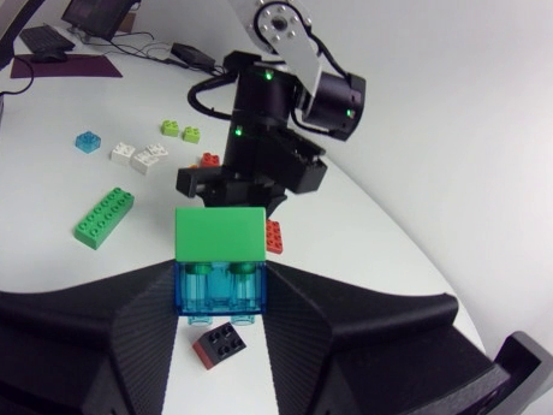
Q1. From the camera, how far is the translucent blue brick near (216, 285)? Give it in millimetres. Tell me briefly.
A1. Looks like 89 mm.

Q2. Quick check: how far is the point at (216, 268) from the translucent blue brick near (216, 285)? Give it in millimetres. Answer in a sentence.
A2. My estimate is 6 mm.

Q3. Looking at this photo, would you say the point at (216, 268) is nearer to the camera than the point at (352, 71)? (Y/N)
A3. Y

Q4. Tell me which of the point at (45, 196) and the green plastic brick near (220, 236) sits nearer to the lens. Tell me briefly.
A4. Should be the green plastic brick near (220, 236).

